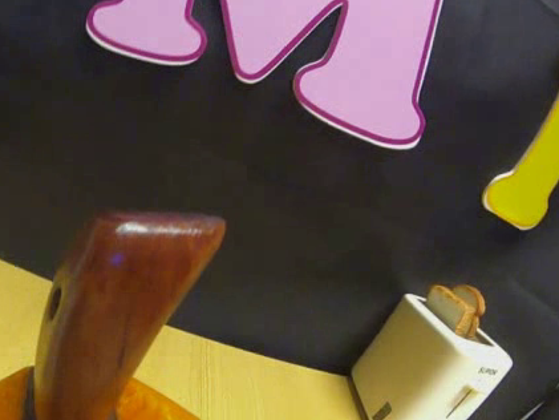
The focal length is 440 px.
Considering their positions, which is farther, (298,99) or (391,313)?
(391,313)

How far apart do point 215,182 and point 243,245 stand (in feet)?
0.300

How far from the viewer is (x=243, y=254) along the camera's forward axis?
0.494 meters

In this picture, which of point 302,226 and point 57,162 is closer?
point 57,162

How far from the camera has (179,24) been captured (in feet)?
1.202

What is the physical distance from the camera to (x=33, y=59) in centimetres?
34.7

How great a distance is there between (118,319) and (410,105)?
43.6 centimetres

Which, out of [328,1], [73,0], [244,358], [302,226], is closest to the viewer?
[73,0]

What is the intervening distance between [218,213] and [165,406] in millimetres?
361

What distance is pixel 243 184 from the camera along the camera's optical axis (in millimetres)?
454

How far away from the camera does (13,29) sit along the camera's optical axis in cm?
32.7

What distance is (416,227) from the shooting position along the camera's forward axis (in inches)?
20.21

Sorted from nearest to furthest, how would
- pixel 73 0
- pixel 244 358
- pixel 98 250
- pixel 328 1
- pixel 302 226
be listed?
pixel 98 250, pixel 73 0, pixel 328 1, pixel 302 226, pixel 244 358

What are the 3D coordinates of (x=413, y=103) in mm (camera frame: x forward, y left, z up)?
(440, -159, 120)

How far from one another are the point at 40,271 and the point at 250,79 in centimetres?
36.8

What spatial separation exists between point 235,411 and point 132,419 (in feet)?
1.195

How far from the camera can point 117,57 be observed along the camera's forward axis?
36.8cm

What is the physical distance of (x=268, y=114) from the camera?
42.4 centimetres

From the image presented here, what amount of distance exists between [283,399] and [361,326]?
0.154 meters

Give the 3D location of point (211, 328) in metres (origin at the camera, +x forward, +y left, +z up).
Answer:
(0.541, 0.079, -0.176)

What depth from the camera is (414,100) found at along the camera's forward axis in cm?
43.8

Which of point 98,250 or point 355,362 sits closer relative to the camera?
point 98,250

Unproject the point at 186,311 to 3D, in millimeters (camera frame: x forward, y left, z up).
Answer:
(526, 112, -148)
